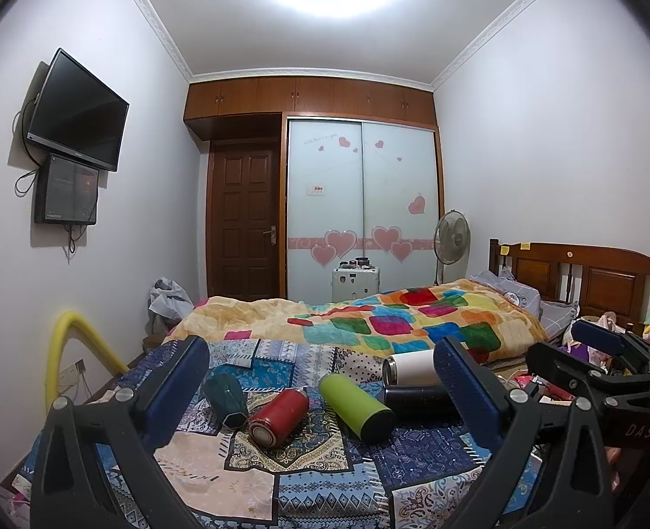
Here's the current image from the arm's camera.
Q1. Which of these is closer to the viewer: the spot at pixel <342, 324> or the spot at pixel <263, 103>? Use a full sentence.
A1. Between the spot at pixel <342, 324> and the spot at pixel <263, 103>, the lens is nearest to the spot at pixel <342, 324>.

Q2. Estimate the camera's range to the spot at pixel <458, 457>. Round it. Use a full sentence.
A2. In this image, the depth of the spot at pixel <458, 457> is roughly 1 foot.

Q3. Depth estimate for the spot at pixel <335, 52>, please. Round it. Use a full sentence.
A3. The distance between the lens and the spot at pixel <335, 52> is 6 feet.

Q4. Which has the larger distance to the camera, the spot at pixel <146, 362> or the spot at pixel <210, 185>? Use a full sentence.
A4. In this photo, of the spot at pixel <146, 362> and the spot at pixel <210, 185>, the more distant one is the spot at pixel <210, 185>.

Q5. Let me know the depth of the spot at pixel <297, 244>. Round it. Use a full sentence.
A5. Measured from the camera, the spot at pixel <297, 244> is 8 feet away.

